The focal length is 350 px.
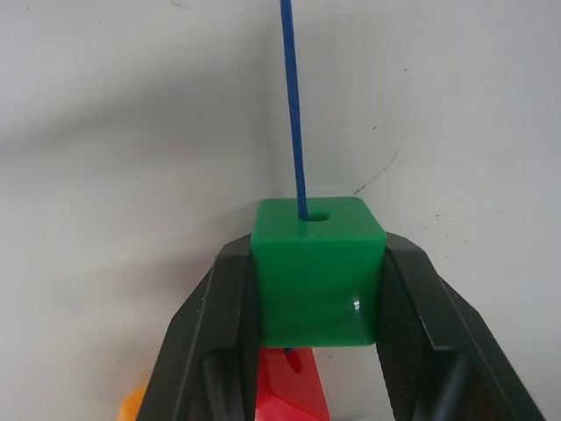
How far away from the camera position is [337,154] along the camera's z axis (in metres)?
0.098

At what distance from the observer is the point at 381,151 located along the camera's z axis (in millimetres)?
98

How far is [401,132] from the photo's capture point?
0.315 ft

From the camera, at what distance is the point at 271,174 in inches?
3.84

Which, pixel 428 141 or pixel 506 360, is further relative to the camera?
pixel 428 141

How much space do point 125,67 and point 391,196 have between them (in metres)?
0.082

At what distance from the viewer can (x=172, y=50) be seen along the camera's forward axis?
0.087m

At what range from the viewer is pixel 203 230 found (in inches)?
4.15

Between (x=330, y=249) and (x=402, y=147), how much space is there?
4.2cm

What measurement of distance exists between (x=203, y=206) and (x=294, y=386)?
0.057 metres

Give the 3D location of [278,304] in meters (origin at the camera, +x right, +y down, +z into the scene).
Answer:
(-0.001, 0.022, 0.080)

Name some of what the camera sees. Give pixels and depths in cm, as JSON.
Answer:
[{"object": "green block", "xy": [317, 270], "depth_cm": 7.7}, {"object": "red block", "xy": [290, 393], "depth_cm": 9.1}]

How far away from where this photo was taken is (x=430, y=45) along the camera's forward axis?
3.47 inches

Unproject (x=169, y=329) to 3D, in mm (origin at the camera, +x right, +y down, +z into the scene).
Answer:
(-21, 23, 65)

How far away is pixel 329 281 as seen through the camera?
78mm

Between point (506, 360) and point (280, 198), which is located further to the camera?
point (280, 198)

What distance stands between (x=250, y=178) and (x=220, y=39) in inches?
1.44
